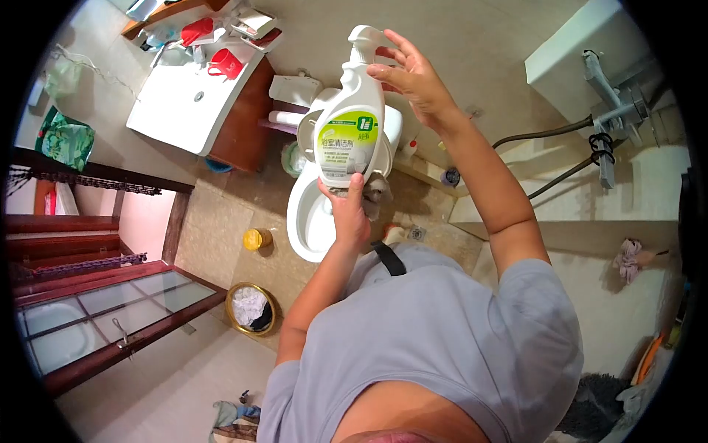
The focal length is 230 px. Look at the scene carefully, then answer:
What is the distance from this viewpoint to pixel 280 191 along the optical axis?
1.466m

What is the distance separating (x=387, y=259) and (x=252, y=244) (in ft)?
3.399

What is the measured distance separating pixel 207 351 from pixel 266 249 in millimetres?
818

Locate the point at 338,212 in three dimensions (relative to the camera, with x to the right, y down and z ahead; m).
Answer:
(-0.020, -0.026, 0.372)

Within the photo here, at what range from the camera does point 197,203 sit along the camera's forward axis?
1427mm

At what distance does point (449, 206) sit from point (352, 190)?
1189 millimetres

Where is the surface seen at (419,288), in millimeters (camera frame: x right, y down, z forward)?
(86, 75, 264)

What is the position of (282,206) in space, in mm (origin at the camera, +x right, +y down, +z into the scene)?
(-452, -146, 1468)

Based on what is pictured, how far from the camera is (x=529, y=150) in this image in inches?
21.06

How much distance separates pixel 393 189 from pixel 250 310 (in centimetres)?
122.9

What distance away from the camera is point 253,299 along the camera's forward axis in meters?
1.332

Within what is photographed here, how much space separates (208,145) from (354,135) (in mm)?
593

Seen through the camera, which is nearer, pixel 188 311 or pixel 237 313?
pixel 188 311

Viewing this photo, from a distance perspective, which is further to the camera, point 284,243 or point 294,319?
point 284,243

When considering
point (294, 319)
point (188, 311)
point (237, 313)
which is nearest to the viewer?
point (294, 319)

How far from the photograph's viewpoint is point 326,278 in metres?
0.371

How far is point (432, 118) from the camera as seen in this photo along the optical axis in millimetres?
240

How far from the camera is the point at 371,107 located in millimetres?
273

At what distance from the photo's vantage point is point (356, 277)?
0.444 m

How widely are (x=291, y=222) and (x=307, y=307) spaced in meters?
0.714

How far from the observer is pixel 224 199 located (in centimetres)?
142.8

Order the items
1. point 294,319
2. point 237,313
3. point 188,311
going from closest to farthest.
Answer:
point 294,319
point 188,311
point 237,313

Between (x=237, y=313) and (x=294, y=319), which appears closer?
(x=294, y=319)
